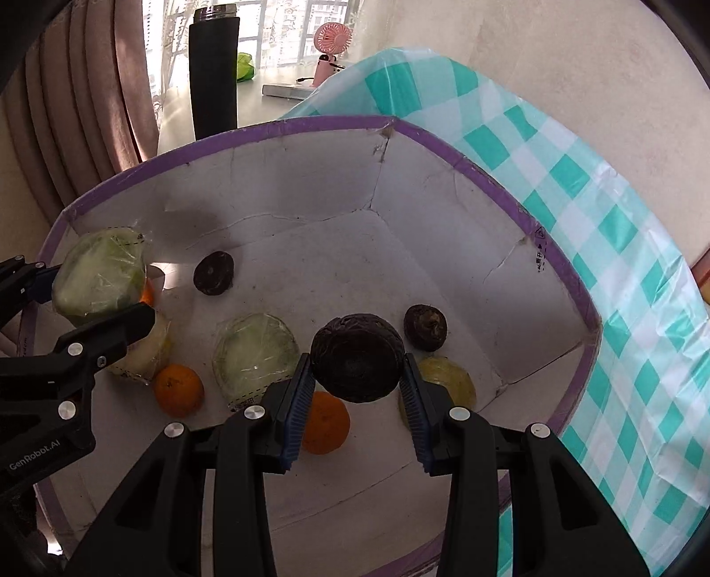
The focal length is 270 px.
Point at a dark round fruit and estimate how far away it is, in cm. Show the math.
Location: (358, 351)
Edge pixels: (311, 362), (403, 354)
Size in the image = √((403 - 311)² + (362 - 354)²) = 92 px
Actual size ≈ 3.9 cm
Depth = focal length · actual size / size in the image = 270 · 3.9 / 92 = 11.4 cm
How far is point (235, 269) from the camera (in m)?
0.236
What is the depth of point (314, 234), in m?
0.272
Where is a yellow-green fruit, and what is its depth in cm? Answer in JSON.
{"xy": [437, 369], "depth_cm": 18.8}
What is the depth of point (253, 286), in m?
0.230
